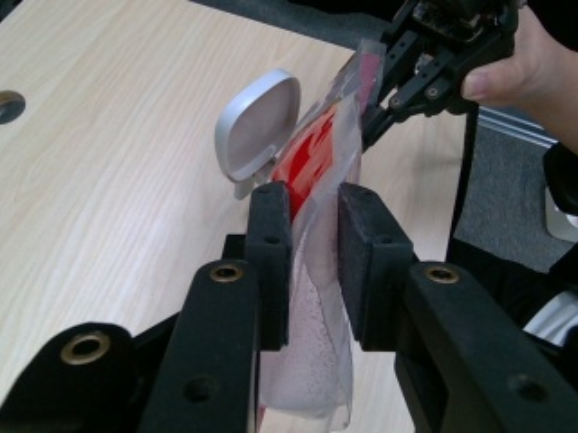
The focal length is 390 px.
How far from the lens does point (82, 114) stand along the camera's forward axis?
440mm

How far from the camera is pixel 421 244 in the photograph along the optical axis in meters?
0.41

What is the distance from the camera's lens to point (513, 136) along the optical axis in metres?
1.26

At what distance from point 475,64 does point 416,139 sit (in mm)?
226

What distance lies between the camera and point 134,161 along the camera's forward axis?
0.42 meters

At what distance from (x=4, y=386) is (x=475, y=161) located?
1.24 m

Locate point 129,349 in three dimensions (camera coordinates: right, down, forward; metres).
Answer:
(-0.025, 0.021, 0.061)

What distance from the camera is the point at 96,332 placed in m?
0.06

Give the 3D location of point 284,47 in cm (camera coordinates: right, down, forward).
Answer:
(-0.6, -22.0, 51.1)

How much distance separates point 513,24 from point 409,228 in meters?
0.22

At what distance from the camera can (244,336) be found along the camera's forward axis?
0.200ft

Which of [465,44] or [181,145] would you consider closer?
[465,44]

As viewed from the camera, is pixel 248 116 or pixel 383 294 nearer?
pixel 383 294

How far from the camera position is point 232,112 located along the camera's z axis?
0.24m

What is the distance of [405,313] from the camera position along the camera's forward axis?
8.1 centimetres

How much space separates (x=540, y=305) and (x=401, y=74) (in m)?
0.35

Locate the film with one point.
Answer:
(313, 305)

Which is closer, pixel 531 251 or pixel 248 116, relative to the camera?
pixel 248 116
